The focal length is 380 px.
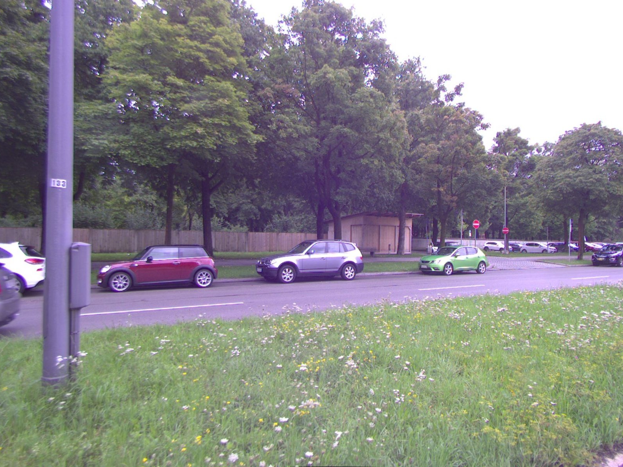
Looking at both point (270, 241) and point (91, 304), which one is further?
point (270, 241)

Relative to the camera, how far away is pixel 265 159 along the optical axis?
2268 cm

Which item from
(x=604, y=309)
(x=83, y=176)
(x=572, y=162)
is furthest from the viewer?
(x=572, y=162)

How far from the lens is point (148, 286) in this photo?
1287cm

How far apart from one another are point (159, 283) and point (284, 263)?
4.35 metres

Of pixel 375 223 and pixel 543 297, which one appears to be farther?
pixel 375 223

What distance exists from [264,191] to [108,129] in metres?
15.8

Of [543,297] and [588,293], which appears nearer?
[543,297]

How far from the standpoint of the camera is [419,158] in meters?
24.2

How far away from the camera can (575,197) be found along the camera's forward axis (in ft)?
98.5

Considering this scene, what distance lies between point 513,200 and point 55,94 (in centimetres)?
4357

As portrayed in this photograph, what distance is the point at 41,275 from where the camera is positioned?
2922 mm

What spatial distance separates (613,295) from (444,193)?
15547 millimetres

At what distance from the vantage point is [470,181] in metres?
22.2

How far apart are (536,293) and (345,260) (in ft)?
27.7

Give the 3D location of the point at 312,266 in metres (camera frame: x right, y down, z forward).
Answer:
(0.05, 1.26, 15.03)

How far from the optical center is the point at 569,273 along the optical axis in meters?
17.3

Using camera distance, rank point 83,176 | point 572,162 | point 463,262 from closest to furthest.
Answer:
point 463,262 < point 83,176 < point 572,162

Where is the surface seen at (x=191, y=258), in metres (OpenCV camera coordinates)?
(-3.96, 0.82, 12.97)

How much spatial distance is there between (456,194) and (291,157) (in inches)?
410

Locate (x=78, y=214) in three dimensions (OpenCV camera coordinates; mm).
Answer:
(-17516, -1399, 30007)

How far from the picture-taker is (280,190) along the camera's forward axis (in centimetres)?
2523

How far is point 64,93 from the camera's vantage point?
3.07m
